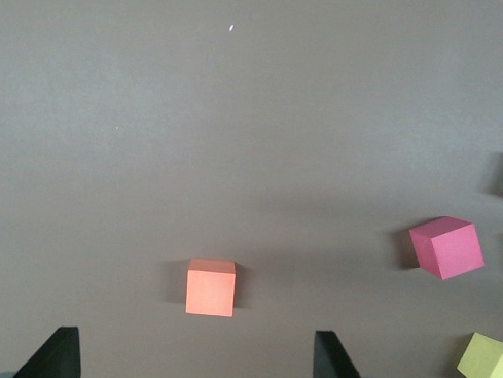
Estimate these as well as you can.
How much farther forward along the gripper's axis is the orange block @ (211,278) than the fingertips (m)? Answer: Around 0.355m forward.
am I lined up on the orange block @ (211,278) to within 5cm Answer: No.
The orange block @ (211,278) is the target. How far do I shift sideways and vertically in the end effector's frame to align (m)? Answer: It's 0.005m left and 0.072m down in the gripper's frame.
